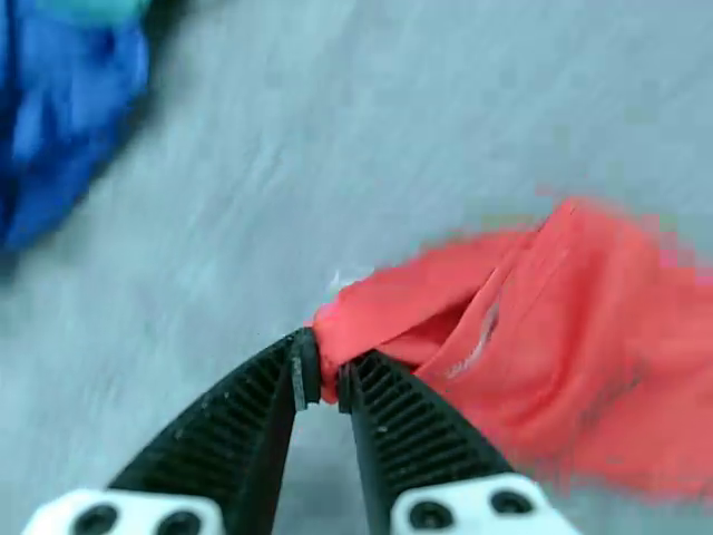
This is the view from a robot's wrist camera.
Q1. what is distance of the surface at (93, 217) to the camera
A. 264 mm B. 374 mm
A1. A. 264 mm

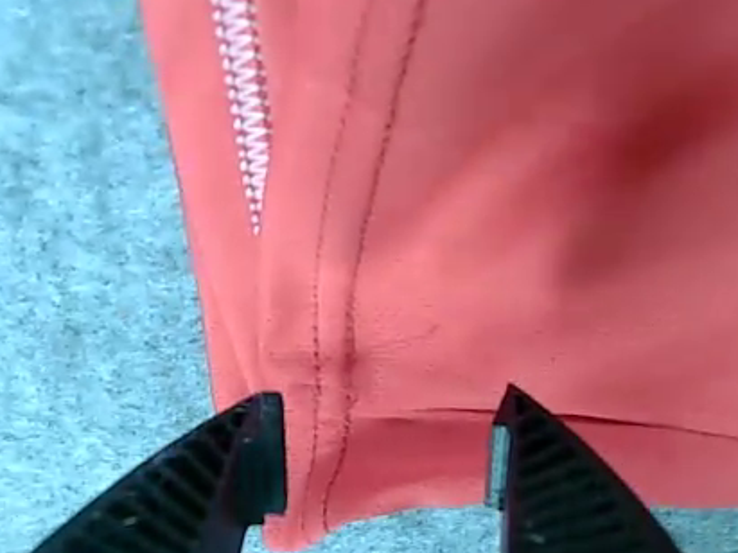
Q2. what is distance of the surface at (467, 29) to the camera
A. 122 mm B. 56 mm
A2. A. 122 mm

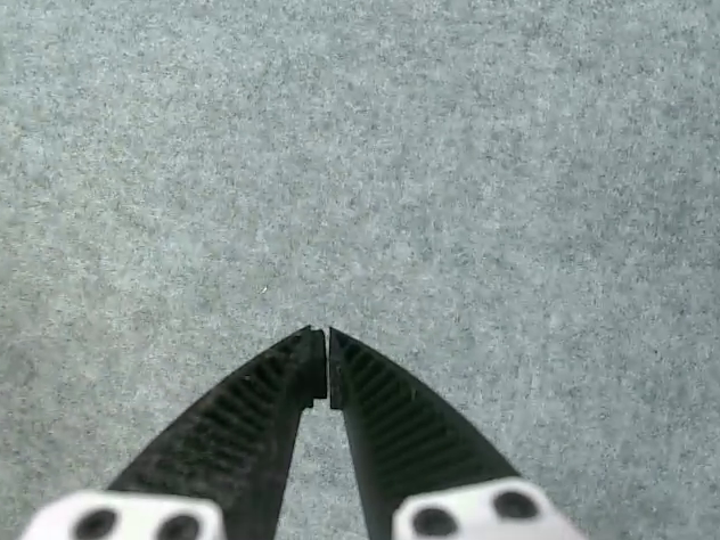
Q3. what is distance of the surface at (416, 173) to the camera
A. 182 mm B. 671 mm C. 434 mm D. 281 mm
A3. D. 281 mm

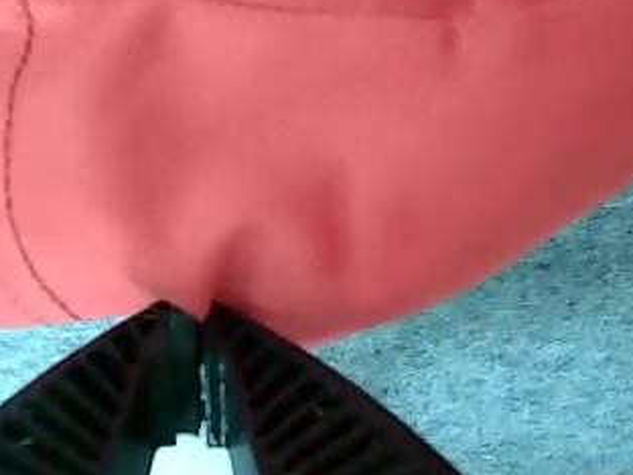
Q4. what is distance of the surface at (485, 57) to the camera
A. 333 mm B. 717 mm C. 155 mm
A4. C. 155 mm

